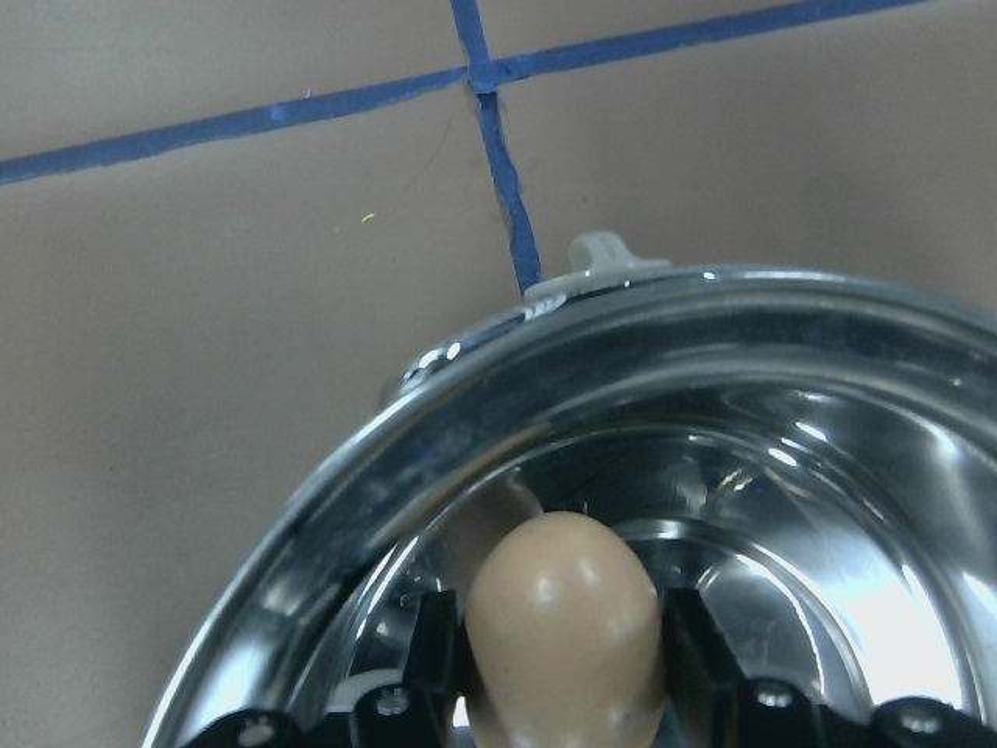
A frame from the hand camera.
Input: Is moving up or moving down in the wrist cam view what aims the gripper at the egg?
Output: up
